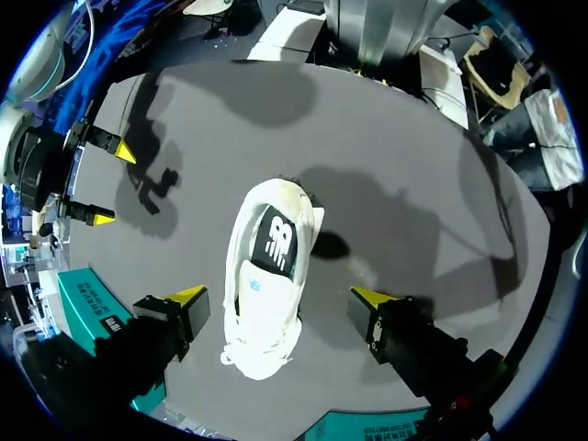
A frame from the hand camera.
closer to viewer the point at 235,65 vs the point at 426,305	the point at 426,305
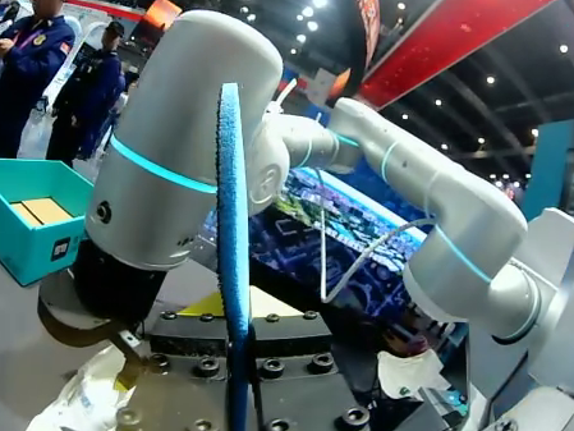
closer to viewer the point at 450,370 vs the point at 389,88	the point at 450,370
